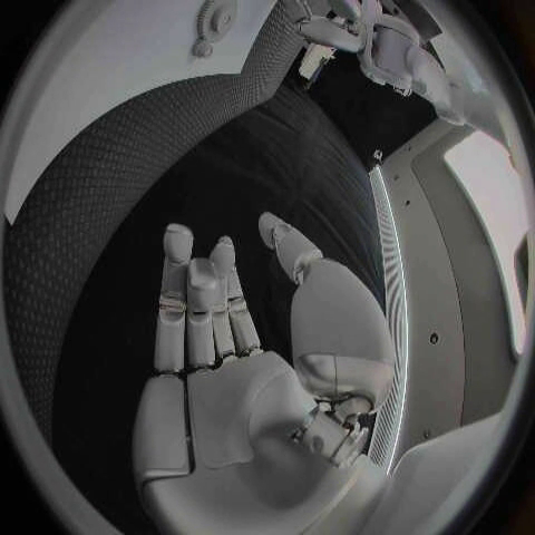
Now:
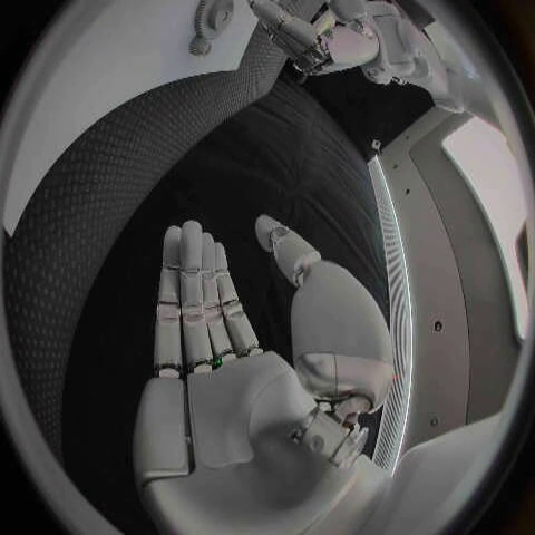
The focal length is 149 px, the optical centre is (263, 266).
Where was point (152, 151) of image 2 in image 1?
[152, 149]
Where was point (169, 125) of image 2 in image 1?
[170, 124]
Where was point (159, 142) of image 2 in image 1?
[160, 140]
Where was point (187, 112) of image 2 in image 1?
[189, 112]
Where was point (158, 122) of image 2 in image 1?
[159, 121]
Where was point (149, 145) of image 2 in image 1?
[149, 143]
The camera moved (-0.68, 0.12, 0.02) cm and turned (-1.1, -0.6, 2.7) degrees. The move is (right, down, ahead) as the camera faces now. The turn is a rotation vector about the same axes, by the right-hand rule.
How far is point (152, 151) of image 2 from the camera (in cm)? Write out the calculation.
Same point in image 1: (152, 149)
Lens distortion: too large to triangulate
Depth ~ 15.1 cm
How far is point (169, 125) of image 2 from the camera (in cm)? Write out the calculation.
Same point in image 1: (170, 124)
Lens distortion: too large to triangulate
Depth ~ 15.4 cm
